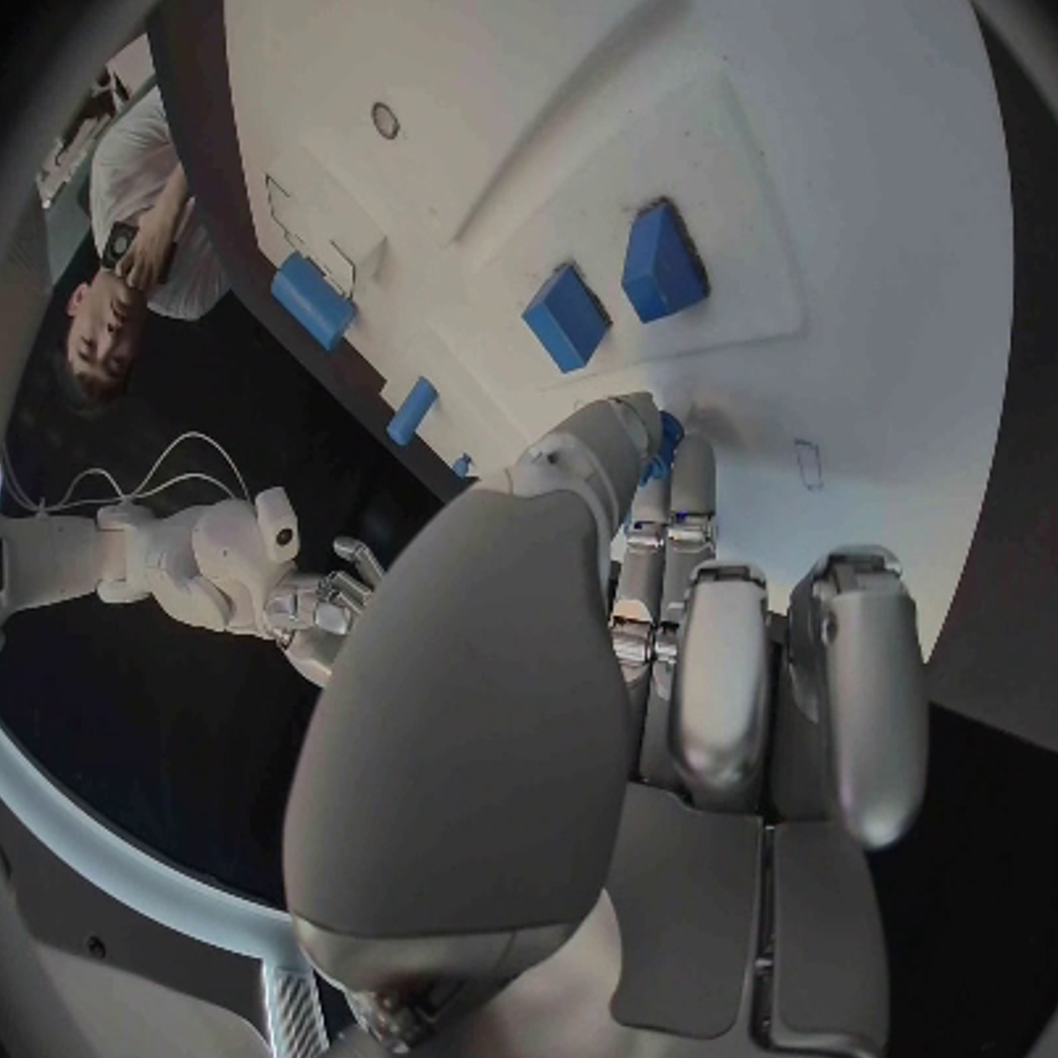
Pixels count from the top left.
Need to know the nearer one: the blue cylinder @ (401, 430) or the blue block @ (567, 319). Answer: The blue block.
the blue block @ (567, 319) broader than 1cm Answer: Yep.
